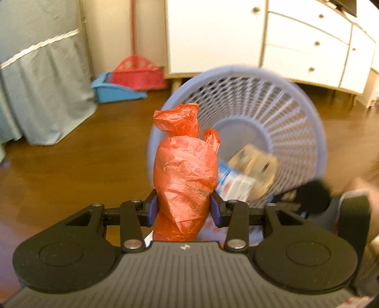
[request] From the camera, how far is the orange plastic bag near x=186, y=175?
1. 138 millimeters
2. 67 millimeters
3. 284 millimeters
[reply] 1
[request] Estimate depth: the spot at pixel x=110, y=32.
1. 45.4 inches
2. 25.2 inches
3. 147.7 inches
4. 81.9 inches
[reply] 2
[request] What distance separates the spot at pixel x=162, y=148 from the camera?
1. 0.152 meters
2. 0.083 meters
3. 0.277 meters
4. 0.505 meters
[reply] 1
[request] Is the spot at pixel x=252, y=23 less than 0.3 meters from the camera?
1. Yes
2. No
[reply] 2
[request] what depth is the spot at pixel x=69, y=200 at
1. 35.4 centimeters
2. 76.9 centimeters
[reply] 1
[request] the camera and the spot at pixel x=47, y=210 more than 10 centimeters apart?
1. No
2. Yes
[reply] 2
